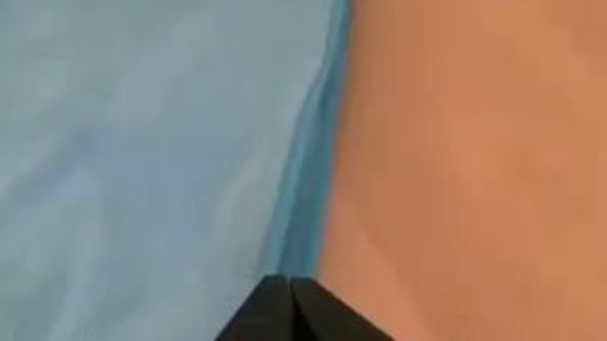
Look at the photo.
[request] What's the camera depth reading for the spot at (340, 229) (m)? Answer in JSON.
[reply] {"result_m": 0.174}
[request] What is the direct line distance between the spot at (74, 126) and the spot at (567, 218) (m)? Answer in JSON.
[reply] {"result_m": 0.165}
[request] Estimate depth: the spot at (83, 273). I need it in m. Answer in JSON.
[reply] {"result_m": 0.174}
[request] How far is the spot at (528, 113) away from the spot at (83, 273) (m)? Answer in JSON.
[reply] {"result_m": 0.145}
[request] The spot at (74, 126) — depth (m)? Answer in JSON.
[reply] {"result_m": 0.214}
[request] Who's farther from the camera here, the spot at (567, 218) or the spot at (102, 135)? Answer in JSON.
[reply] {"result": "spot at (102, 135)"}
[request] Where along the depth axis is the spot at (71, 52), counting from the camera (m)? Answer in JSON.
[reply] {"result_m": 0.241}
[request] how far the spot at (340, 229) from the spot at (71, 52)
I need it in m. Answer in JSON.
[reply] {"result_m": 0.143}
